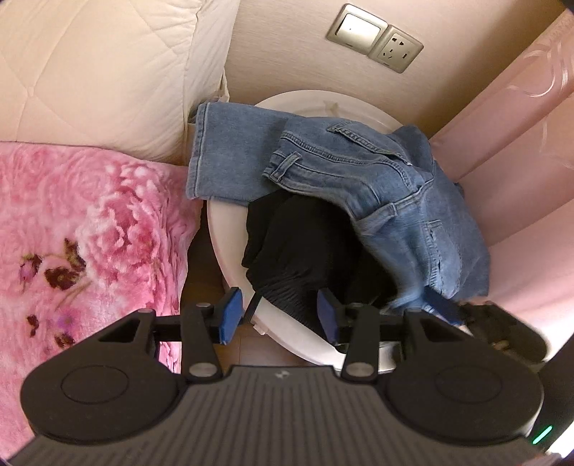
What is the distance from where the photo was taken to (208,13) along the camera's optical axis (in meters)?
0.230

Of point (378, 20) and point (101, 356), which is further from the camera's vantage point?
point (378, 20)

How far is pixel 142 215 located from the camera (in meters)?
0.300

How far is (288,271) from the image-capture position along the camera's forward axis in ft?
0.912

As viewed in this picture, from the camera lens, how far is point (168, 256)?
14.38 inches

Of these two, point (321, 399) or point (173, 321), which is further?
point (173, 321)

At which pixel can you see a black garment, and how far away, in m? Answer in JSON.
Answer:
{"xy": [305, 244], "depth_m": 0.271}

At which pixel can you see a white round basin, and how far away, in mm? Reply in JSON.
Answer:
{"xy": [230, 229], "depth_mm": 308}

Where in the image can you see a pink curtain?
[520,143]

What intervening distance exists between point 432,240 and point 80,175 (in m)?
0.438

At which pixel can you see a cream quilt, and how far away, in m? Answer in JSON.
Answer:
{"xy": [100, 72], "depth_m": 0.205}

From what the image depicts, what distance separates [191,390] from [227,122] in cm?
34.7

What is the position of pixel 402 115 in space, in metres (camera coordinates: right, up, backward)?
(0.266, 0.251, -0.513)

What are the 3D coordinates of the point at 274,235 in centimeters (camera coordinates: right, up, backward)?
(-0.8, -0.7, -28.4)

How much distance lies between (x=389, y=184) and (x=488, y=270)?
0.314 m

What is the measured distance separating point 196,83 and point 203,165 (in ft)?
0.419

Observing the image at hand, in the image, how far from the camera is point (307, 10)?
31.7 centimetres

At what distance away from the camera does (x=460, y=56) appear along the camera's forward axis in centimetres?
34.4

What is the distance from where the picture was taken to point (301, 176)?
0.310m

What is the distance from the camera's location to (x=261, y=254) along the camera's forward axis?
0.935ft

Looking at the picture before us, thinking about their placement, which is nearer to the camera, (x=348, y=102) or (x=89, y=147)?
(x=89, y=147)

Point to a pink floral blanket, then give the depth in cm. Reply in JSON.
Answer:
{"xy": [72, 244], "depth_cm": 24.3}
